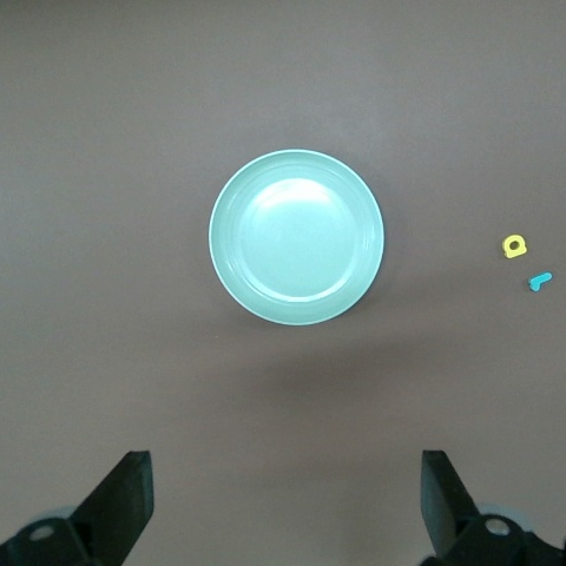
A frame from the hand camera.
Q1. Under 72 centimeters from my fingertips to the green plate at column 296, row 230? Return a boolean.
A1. true

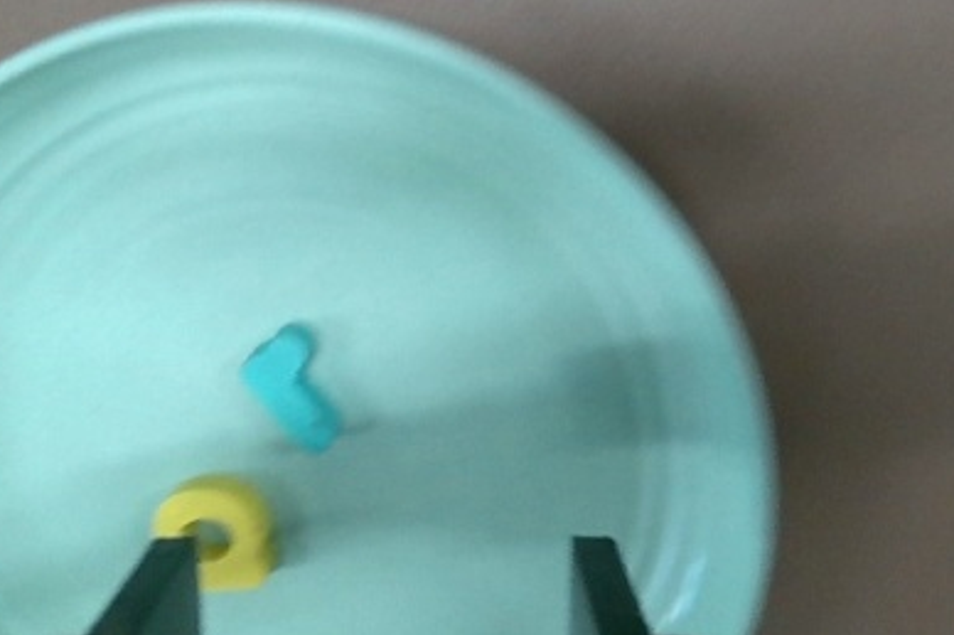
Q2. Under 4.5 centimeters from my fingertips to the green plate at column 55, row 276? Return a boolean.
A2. false

